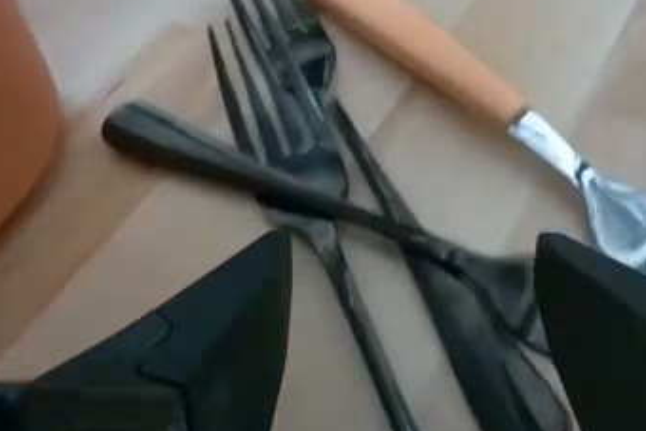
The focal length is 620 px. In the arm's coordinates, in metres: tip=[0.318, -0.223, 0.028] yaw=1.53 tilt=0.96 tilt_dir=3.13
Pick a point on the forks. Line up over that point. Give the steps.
Forks: pixel (297, 145)
Where the gripper would land: (411, 329)
Error right in the picture ≈ -0.029 m
Error up in the picture ≈ 0.053 m
Picture right, in the arm's axes = (cos(yaw), sin(yaw)) = (cos(1.53), sin(1.53)) = (0.041, 0.999)
Picture up, in the arm's axes = (-sin(yaw), cos(yaw)) = (-0.999, 0.041)
Move = error right · picture right + error up · picture up = -0.029 · (0.041, 0.999) + 0.053 · (-0.999, 0.041) = (-0.054, -0.027) m
New position = tip + move = (0.318, -0.223) + (-0.054, -0.027) = (0.264, -0.250) m
Length of the move = √((-0.054)² + (-0.027)²) = 0.060 m
Lined up to begin with (within 0.02 m)? 0.060 ≥ 0.02, so no
